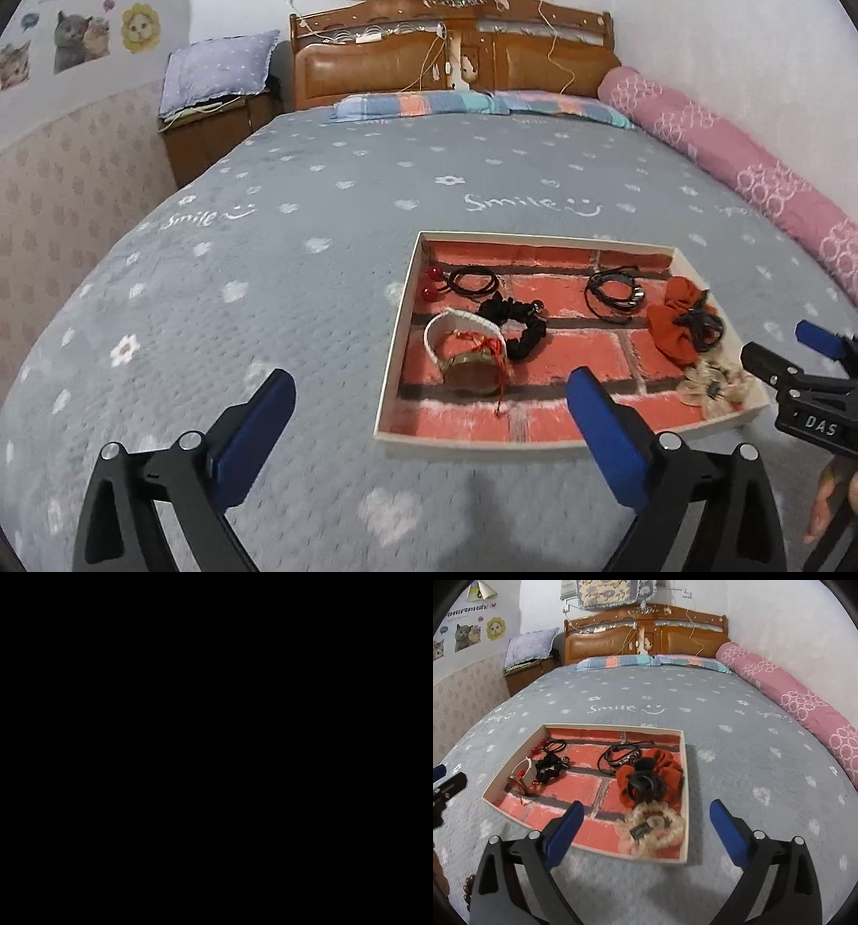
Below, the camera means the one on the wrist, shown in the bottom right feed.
**Question:** What is the distance between the tray at column 684, row 792 and the bed at column 738, row 765, measured point to point?
**Answer:** Around 15.4 centimeters.

**Question:** Is the tray at column 684, row 792 set back farther from the camera than the bed at column 738, row 765?
**Answer:** Nope

**Question:** Please tell me the depth of the point at column 515, row 702 as seen from the camera.
**Answer:** Depth: 62.4 centimeters.

**Question:** Along the viewing direction, how far away is the point at column 638, row 698?
**Answer:** About 55.2 centimeters from the camera.

**Question:** what is distance of the point at column 757, row 688 to the camera
**Answer:** Somewhere near 79.4 centimeters.

**Question:** Check which of the point at column 675, row 651 and the point at column 543, row 726 is farther from the camera.
**Answer:** the point at column 675, row 651

**Question:** Given the point at column 719, row 812 and the point at column 605, row 709, return the one farther from the camera.
**Answer:** The point at column 605, row 709 lies farther out.

**Question:** Determine the distance from the point at column 543, row 726 to the point at column 675, row 651.
**Answer:** About 149.0 centimeters apart.

